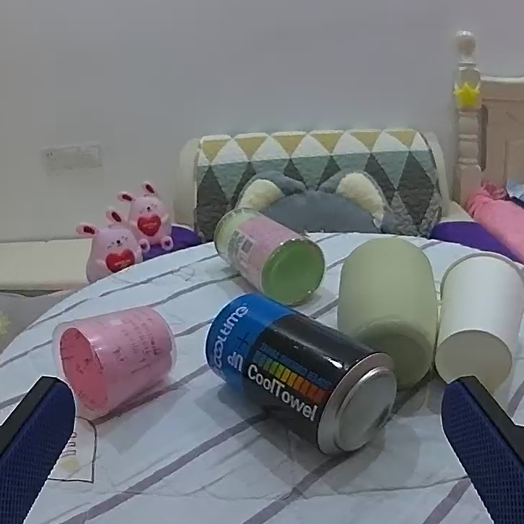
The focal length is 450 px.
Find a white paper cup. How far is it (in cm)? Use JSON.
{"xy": [483, 286], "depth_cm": 27.6}
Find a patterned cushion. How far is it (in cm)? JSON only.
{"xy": [395, 155], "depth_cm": 114.3}
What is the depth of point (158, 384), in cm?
30.2
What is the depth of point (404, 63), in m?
1.187
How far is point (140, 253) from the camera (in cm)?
84.1
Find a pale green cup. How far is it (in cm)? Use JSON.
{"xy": [387, 295], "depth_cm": 28.0}
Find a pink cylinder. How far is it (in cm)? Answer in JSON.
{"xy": [110, 357], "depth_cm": 25.1}
